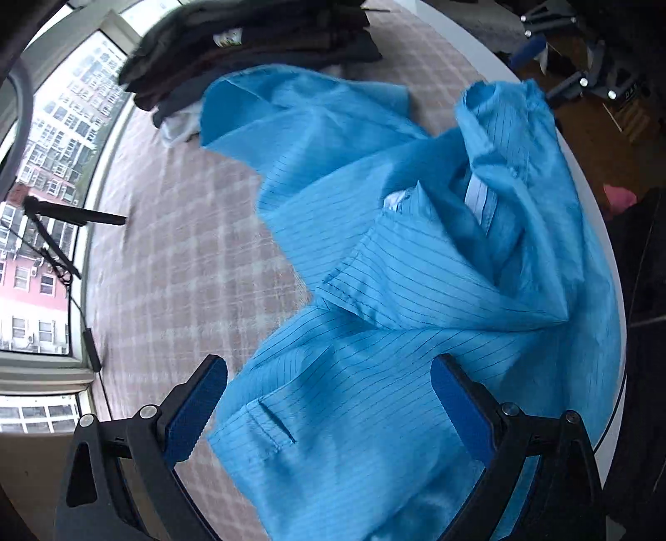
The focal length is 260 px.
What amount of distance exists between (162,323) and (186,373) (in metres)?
0.071

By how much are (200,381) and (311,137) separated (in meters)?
0.188

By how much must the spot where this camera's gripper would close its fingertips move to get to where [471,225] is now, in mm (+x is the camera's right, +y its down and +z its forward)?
(86, -69, 8)

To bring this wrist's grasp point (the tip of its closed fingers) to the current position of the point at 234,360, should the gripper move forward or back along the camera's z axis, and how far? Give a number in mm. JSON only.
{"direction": "forward", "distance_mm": 106}

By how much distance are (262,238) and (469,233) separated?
19.1 centimetres

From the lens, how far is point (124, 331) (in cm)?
28.4

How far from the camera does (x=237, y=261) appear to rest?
0.254m

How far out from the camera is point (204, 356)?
245 mm

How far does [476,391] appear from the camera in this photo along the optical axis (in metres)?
0.076

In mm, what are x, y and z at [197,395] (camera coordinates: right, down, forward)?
(-50, 43, 80)

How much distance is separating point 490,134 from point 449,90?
0.183m

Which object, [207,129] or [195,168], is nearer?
[207,129]

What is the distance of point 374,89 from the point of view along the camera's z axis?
0.198 metres

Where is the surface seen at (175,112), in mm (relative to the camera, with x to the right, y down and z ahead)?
(-186, -201, 216)

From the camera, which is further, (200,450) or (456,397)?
(200,450)

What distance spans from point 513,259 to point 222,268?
0.270m

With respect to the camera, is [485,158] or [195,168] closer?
[485,158]

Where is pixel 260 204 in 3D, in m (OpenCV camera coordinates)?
(-0.062, -0.067, 0.216)

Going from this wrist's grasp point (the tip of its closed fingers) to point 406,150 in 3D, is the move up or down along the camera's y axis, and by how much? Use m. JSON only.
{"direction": "up", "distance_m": 0.128}

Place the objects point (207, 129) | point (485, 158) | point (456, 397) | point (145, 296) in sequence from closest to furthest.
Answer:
point (456, 397), point (485, 158), point (207, 129), point (145, 296)

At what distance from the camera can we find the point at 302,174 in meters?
0.198

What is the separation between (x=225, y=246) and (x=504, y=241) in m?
0.262

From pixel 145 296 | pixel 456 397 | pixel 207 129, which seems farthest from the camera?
pixel 145 296

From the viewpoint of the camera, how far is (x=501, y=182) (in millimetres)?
132

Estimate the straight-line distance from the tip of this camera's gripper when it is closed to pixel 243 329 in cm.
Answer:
13.9

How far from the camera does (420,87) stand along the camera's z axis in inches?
9.73

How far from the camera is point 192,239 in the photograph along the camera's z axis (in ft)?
0.902
